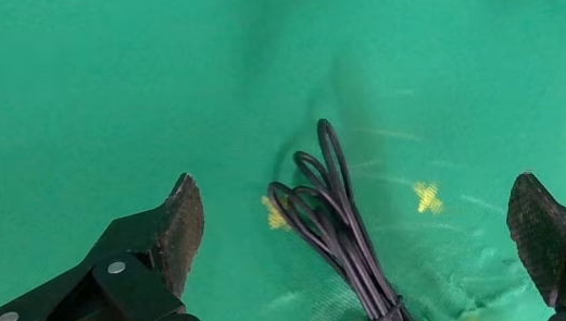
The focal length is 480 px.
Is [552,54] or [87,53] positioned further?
[552,54]

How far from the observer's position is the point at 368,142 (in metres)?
0.195

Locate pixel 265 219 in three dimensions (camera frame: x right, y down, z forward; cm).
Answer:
(-0.6, 2.3, 18.9)

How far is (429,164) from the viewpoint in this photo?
7.76 inches

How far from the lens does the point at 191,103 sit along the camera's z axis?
191mm

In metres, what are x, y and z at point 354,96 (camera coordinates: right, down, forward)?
(0.031, -0.027, 0.198)

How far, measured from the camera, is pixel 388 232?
0.621 feet

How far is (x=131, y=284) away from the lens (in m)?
0.097

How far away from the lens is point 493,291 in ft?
0.628

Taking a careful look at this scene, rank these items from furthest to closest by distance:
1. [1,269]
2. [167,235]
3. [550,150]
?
[550,150] → [1,269] → [167,235]

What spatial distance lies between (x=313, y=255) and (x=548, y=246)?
0.301 feet

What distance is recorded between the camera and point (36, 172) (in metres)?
0.182

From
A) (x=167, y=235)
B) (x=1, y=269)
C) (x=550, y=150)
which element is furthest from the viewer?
(x=550, y=150)

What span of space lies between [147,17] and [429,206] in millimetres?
138

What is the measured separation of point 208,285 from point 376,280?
6.4 cm

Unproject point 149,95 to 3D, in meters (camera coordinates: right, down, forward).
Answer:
(-0.052, -0.026, 0.190)

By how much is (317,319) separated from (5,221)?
12.0 cm

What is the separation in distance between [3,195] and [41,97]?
3.8 centimetres

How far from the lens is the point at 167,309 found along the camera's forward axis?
8.9 cm

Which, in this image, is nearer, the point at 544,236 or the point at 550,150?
the point at 544,236

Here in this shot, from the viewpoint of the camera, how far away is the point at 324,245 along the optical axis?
185 mm

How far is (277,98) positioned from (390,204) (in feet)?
0.208

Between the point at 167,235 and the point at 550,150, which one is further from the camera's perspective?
the point at 550,150
